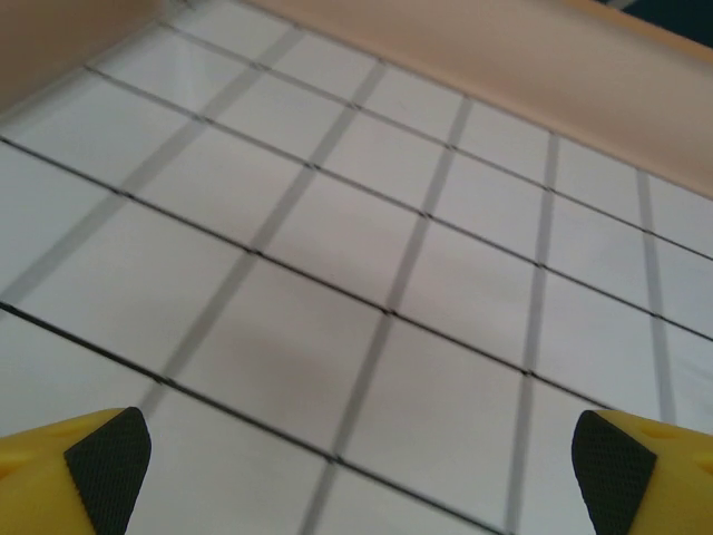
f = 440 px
the point at (265, 120) further from lens than the point at (301, 324) Answer: Yes
Where along the depth axis is the point at (655, 404), counting from the camera in cm? Answer: 29.5
From the camera, how far is the point at (181, 319) in cm? Answer: 25.5
camera to the point at (523, 33) longer than camera to the point at (390, 461)? Answer: Yes
If I'm looking through this camera, how far away is the point at (222, 459) in cm? Answer: 21.7
